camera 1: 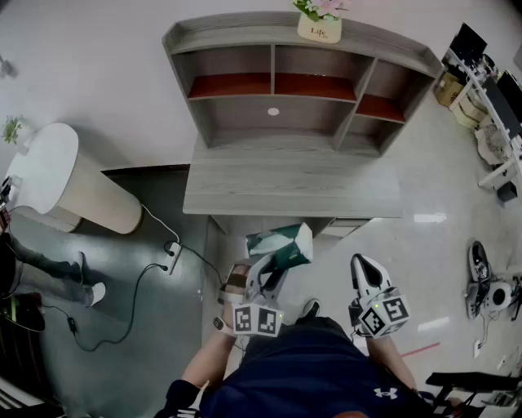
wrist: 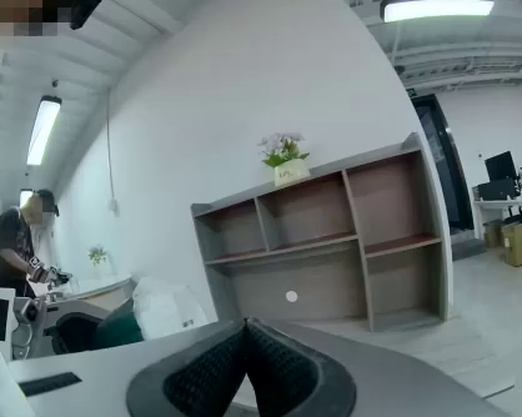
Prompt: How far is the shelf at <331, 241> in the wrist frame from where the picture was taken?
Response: 59.3 cm

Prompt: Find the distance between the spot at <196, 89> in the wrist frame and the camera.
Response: 98.1 cm

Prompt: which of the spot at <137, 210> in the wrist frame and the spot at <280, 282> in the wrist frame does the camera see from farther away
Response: the spot at <137, 210> in the wrist frame

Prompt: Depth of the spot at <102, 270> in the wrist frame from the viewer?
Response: 147.1 cm

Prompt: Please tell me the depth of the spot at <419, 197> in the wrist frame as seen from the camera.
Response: 56.4 cm

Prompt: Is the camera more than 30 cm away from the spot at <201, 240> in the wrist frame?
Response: yes

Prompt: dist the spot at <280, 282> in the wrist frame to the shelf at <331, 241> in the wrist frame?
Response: 31.3 cm

